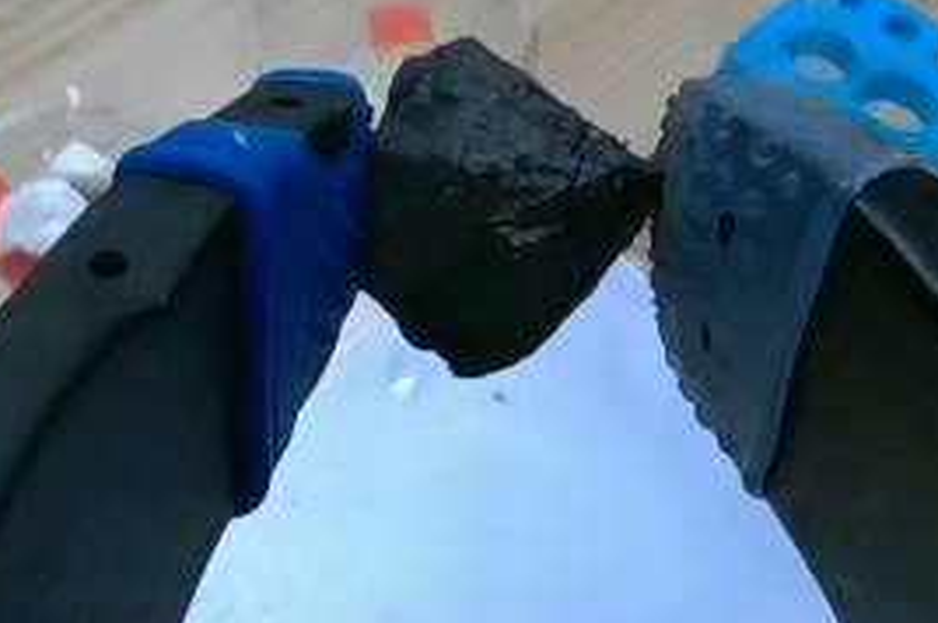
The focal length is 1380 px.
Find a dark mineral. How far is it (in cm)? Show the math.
Position in the image: (505, 201)
Endpoints: (395, 321), (555, 100)
Size in pixels = √((555 − 395)² + (321 − 100)²) = 273 px
True size ≈ 2.9 cm
Depth = focal length × true size / size in pixels = 1380 × 2.9 / 273 = 14.7 cm
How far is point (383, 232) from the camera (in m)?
0.14
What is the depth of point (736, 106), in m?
0.13
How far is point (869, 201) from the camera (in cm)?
10.8
